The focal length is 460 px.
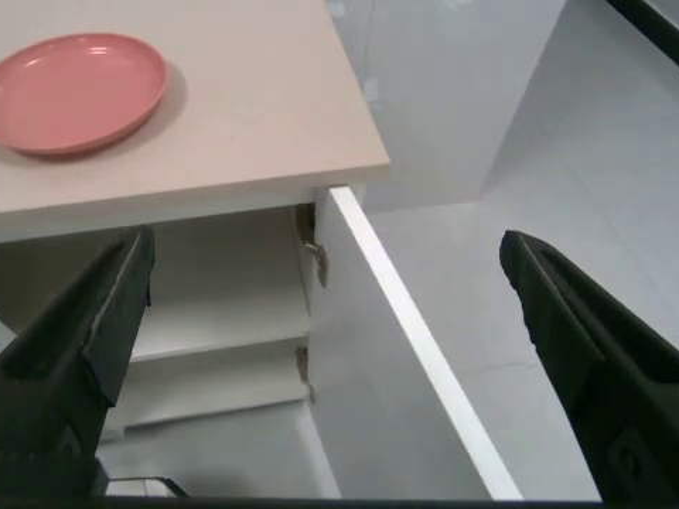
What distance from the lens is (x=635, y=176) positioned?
56.85 inches

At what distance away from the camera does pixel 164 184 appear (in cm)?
36.3

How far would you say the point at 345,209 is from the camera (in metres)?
0.394

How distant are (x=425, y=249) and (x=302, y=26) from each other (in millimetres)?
851

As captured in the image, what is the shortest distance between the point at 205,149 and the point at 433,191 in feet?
3.405

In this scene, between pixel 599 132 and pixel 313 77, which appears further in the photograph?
pixel 599 132

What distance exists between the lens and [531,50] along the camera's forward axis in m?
1.065

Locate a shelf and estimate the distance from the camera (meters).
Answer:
[212, 318], 0.697 meters

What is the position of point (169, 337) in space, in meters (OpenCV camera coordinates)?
(-0.257, 0.125, 0.678)

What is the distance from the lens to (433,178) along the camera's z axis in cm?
131.0

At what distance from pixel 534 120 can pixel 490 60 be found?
0.541 meters

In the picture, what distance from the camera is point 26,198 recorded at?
344 mm

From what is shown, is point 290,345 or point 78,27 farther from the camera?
point 290,345

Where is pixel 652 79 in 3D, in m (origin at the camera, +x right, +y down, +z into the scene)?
(1.047, -0.588, 1.648)

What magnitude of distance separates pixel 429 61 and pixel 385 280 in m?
0.820

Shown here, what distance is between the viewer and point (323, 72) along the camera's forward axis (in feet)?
1.472

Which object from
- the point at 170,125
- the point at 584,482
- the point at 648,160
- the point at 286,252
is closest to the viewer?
the point at 170,125

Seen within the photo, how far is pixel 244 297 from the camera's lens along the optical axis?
71.6 centimetres

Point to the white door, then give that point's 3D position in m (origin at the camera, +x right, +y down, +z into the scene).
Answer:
(405, 340), at (0.046, 0.060, 0.333)
